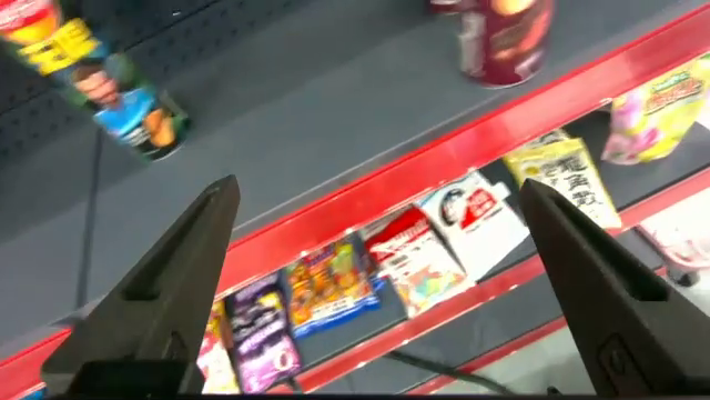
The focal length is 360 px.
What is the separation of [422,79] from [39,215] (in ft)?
1.422

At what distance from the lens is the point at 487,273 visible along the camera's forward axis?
0.629 metres

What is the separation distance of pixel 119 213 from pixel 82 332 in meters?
0.338

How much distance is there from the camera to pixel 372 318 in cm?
64.0

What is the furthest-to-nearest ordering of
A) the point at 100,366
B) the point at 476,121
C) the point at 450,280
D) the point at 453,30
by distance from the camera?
the point at 450,280 → the point at 453,30 → the point at 476,121 → the point at 100,366

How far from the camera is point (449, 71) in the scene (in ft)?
1.042

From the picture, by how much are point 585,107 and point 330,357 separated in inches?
20.90

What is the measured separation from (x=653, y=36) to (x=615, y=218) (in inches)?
15.94

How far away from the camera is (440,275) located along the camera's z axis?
0.631 meters

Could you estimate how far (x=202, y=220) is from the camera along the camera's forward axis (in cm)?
10.0

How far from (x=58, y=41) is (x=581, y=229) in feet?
1.209

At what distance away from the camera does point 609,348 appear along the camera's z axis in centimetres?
8.3

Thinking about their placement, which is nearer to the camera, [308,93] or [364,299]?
[308,93]

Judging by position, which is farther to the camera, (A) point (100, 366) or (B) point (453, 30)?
(B) point (453, 30)

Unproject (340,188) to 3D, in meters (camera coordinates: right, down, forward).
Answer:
(-0.010, -0.016, 0.288)

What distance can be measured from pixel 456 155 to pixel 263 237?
168 millimetres

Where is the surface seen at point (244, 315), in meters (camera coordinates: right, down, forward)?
(-0.209, 0.205, 0.704)

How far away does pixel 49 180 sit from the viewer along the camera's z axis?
0.433 m

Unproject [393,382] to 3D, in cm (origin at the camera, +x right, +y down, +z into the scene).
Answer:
(10.7, 45.4, 95.1)

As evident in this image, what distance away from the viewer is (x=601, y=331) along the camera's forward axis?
0.280 feet

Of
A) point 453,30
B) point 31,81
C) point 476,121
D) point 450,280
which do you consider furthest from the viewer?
point 450,280

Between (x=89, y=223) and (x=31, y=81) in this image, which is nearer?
(x=89, y=223)

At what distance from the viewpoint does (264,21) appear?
1.519 ft
